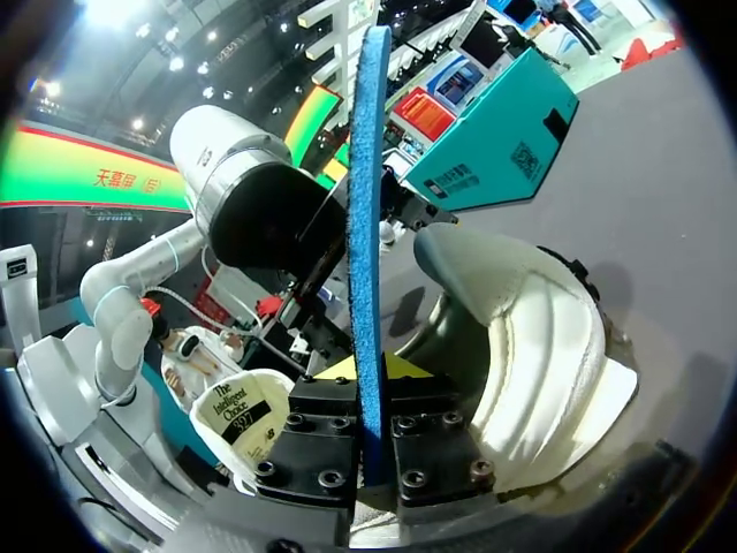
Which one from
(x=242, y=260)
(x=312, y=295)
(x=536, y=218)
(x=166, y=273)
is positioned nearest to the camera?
(x=242, y=260)

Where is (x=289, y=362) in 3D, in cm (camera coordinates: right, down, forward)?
(-70.4, 83.0, 191.0)

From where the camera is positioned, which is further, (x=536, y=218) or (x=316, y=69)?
(x=316, y=69)

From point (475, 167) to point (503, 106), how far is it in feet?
0.355

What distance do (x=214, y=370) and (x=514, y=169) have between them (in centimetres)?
150.6

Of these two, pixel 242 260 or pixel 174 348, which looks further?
pixel 174 348

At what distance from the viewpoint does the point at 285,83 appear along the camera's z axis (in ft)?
16.377

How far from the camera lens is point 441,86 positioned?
5.997 m

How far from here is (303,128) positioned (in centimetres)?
629.4

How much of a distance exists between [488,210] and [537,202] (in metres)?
0.125

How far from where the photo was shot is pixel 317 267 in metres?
0.171

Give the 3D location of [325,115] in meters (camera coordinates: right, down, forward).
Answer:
(-1.393, -4.556, 6.325)

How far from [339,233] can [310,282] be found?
0.040 m

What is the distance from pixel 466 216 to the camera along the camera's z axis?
0.459 meters

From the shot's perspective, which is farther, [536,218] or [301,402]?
[536,218]

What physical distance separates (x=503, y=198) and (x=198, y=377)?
148.5 cm

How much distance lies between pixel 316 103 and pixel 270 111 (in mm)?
1432

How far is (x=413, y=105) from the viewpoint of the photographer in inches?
248.75

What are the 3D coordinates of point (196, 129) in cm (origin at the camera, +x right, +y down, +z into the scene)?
(-18.1, -14.1, 17.5)

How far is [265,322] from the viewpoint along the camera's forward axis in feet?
6.728

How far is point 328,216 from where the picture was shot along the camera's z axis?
6.29 inches

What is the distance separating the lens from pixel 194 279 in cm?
468.5

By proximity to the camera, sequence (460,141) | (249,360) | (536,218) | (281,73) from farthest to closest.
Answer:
1. (281,73)
2. (249,360)
3. (460,141)
4. (536,218)
